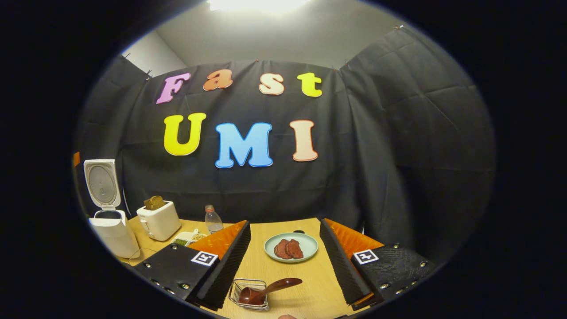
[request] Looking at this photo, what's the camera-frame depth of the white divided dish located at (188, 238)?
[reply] Roughly 17.1 in
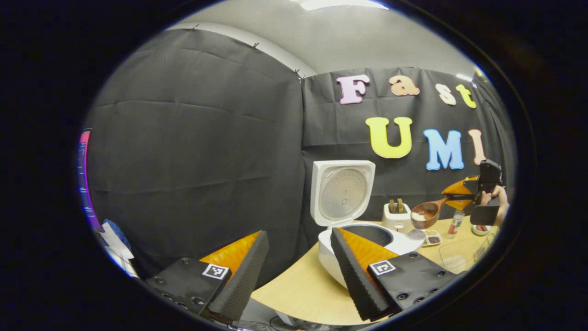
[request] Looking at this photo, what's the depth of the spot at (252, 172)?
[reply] Roughly 32.0 in
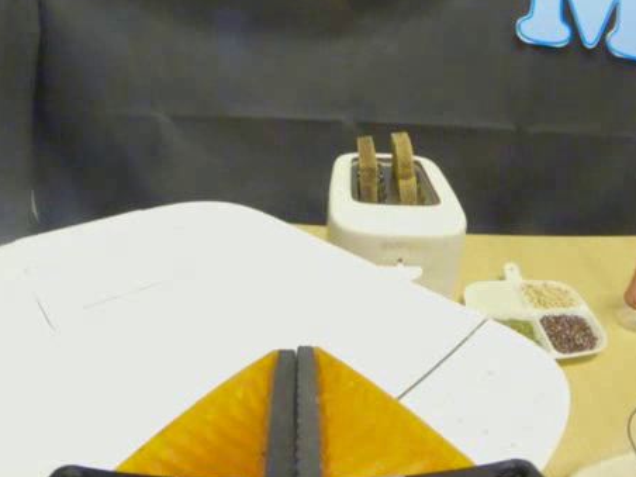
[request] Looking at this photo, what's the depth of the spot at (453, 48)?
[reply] Roughly 27.0 in
